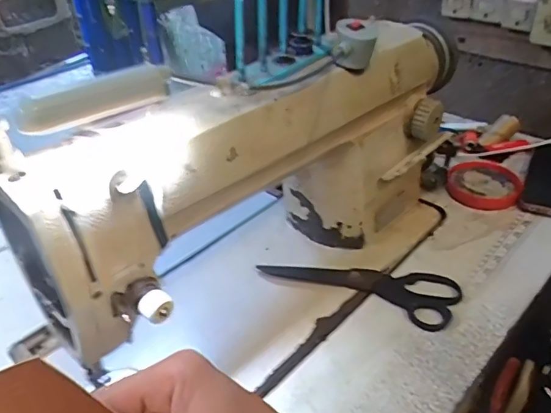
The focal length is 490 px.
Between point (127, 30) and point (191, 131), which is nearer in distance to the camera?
point (191, 131)

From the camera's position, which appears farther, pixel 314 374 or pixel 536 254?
pixel 536 254

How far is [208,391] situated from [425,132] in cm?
37.2

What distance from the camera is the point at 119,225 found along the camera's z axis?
0.956 ft

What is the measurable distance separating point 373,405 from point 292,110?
0.238 metres

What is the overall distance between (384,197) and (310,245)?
0.315ft

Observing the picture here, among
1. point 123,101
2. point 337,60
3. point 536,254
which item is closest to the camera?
point 123,101

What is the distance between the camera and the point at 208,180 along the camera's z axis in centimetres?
32.7

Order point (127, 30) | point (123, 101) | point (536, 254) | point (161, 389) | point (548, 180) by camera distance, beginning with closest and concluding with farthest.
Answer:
point (161, 389) < point (123, 101) < point (536, 254) < point (548, 180) < point (127, 30)

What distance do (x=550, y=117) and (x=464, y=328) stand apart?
0.395 metres

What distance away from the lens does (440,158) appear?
616mm

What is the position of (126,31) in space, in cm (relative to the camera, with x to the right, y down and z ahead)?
(-43.8, -51.5, 143.4)

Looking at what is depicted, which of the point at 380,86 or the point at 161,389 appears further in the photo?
the point at 380,86

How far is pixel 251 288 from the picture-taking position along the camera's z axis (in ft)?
1.613

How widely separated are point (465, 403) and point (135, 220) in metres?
0.290

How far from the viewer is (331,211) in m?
0.505

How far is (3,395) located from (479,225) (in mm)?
492

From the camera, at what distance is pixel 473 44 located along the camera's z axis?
0.804 meters

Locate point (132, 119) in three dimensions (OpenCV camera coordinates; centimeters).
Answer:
(-9.5, -5.8, 32.5)

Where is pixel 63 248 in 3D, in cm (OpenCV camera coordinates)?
(-11.7, 2.3, 27.0)

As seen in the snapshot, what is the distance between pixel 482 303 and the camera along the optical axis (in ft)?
1.501

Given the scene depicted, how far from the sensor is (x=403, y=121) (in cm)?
49.7

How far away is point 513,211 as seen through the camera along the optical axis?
0.562m
